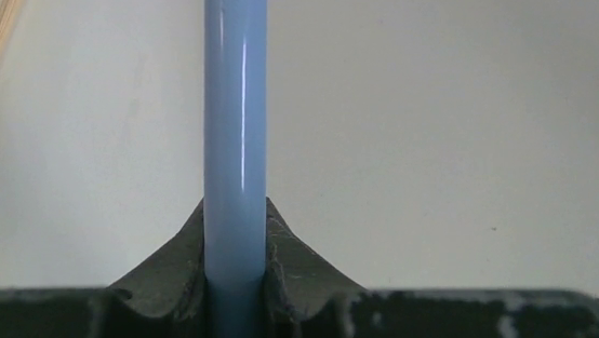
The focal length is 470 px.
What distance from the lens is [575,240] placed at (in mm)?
410

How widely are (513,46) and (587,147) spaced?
102 mm

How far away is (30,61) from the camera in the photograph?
0.401 meters

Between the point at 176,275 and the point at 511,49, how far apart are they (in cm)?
39.8

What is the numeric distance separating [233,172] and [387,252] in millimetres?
339

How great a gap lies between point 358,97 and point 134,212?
22.2cm

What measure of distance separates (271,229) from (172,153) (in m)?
0.313

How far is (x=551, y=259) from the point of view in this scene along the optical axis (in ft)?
1.347

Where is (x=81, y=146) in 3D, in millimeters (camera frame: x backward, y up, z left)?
(-403, 21, 199)

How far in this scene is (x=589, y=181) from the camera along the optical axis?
410 mm

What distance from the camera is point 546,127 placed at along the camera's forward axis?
16.08 inches

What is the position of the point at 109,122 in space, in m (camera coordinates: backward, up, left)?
(-0.403, 0.042, 0.173)

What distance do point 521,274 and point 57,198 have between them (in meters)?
0.407

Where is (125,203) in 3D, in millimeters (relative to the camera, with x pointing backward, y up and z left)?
(-404, -31, 157)

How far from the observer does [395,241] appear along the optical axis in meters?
0.408

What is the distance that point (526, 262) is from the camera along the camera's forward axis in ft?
1.346

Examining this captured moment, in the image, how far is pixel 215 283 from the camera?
0.296 ft

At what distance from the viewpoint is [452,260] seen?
40.9cm
